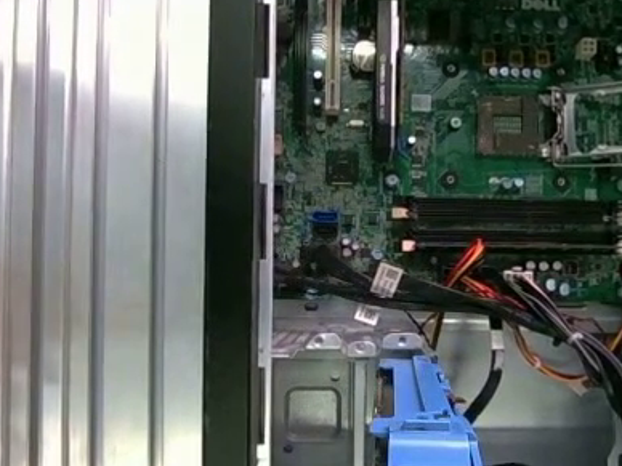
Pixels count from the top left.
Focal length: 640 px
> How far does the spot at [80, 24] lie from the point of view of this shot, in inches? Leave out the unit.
18.0
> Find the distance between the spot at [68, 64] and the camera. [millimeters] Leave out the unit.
454
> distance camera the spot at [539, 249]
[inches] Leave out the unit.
15.8
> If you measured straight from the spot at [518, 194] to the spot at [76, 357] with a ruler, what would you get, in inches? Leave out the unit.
12.3
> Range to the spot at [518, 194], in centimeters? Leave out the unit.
41.1
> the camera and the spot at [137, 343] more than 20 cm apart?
yes
